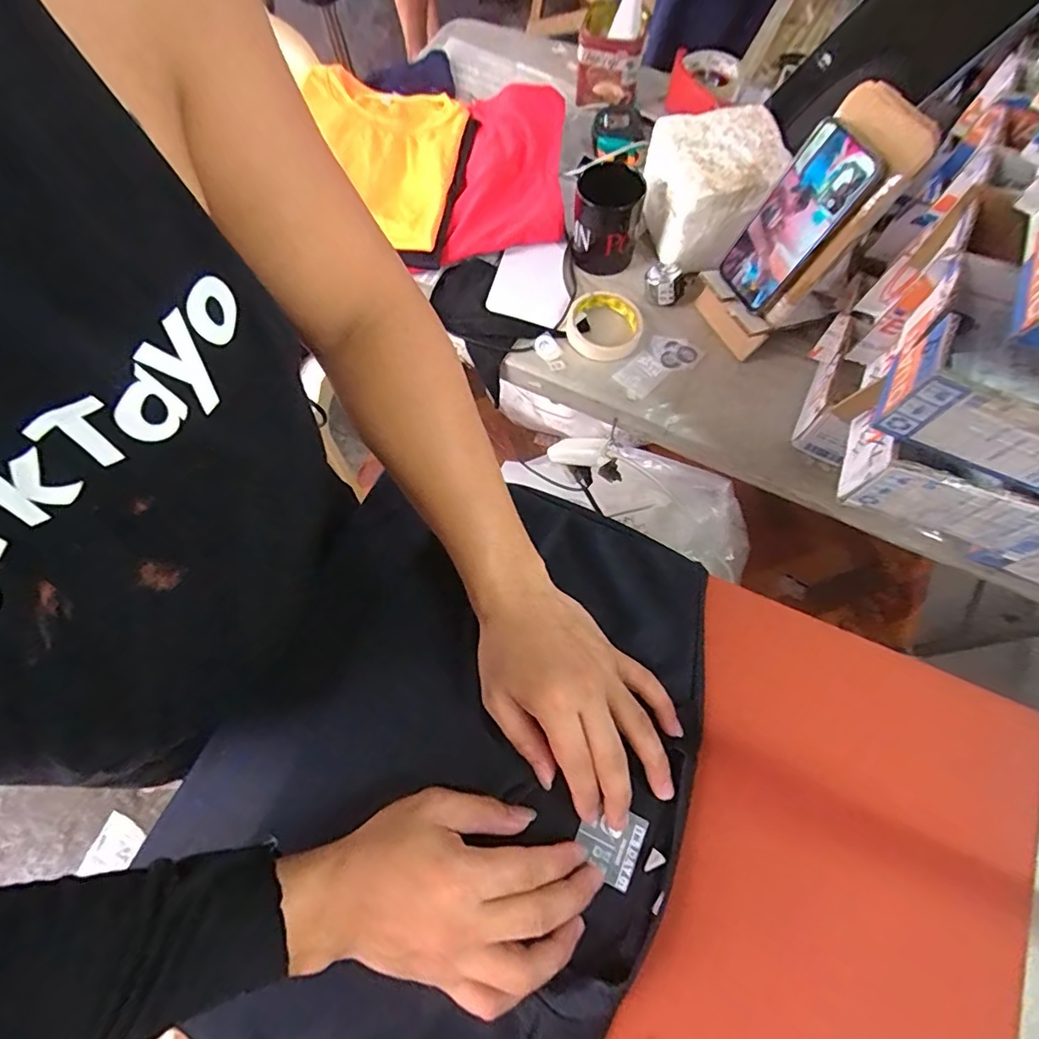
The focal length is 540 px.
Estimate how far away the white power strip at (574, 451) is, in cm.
72.8
